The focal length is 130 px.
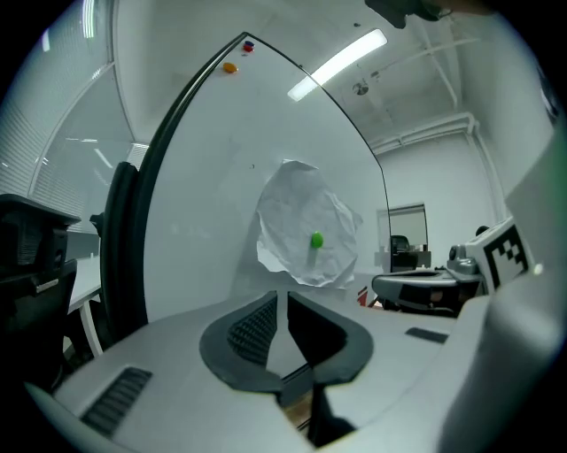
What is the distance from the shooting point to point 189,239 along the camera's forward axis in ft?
0.385

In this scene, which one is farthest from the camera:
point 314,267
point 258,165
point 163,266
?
point 314,267

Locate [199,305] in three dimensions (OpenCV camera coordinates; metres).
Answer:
(-0.088, 0.083, 0.115)

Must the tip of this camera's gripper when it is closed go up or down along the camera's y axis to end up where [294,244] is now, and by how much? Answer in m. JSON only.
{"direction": "up", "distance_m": 0.025}

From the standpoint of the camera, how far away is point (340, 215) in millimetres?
302

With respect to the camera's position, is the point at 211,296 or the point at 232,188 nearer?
the point at 211,296

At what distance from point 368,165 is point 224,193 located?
74.3 cm

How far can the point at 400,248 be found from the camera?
121.8 cm

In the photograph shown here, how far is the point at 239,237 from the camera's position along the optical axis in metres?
0.152

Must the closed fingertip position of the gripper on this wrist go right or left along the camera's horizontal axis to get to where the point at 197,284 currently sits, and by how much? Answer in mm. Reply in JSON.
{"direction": "left", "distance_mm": 96}

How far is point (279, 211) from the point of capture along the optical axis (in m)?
0.191

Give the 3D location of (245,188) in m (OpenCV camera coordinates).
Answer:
(-0.048, -0.048, 0.163)

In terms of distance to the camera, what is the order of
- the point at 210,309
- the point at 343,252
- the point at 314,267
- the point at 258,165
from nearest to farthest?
the point at 210,309, the point at 258,165, the point at 314,267, the point at 343,252

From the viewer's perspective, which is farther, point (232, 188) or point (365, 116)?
point (365, 116)

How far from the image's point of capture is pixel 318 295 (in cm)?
23.2

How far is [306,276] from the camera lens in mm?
216

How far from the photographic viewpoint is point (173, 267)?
10.5 centimetres

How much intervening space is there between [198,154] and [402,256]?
1832mm

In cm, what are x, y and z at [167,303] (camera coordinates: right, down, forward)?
(-11.2, 7.5, 9.5)

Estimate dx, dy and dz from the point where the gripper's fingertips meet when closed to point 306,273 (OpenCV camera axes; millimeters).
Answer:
(30, 26, 105)

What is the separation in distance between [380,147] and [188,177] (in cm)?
301.1

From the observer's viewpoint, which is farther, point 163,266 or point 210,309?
point 210,309

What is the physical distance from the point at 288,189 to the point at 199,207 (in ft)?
0.428

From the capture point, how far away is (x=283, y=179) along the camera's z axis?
0.667ft

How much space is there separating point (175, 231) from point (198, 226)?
0.077ft

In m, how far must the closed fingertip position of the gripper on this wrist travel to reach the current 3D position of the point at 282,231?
0.094

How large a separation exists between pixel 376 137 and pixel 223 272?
3.389 m
